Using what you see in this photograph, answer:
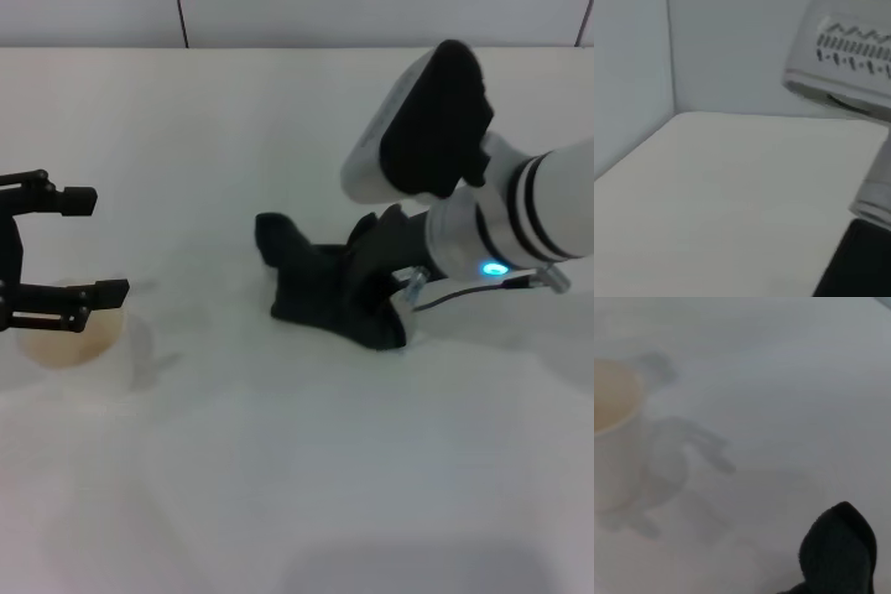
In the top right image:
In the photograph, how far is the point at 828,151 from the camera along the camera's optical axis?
2.902 ft

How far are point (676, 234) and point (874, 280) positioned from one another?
0.369m

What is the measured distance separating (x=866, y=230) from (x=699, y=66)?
0.651 meters

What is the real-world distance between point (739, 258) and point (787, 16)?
371 millimetres

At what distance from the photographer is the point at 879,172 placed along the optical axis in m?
0.374

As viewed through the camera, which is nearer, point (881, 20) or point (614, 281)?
point (881, 20)

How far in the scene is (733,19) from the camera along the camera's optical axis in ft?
3.143

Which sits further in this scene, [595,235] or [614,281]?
[595,235]

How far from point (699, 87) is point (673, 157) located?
0.495 ft

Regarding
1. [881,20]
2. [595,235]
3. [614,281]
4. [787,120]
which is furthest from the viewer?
[787,120]

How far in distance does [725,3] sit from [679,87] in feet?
0.404

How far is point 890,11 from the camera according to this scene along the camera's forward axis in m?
0.343

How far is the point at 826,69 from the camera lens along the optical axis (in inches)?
13.81

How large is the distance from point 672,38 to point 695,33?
0.097 ft

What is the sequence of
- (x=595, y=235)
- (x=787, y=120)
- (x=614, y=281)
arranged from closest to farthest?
(x=614, y=281)
(x=595, y=235)
(x=787, y=120)

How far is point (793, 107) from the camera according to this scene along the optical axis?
984mm

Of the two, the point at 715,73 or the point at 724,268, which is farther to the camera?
the point at 715,73

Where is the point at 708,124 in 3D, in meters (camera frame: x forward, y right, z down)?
(0.977, -0.041, -0.029)

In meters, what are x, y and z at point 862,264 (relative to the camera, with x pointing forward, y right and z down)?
(0.360, 0.053, 0.052)

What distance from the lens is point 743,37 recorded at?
37.92 inches

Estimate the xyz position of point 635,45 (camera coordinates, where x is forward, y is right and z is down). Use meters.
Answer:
(0.893, -0.118, -0.114)

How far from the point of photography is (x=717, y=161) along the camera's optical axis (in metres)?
0.865

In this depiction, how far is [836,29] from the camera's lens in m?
0.353
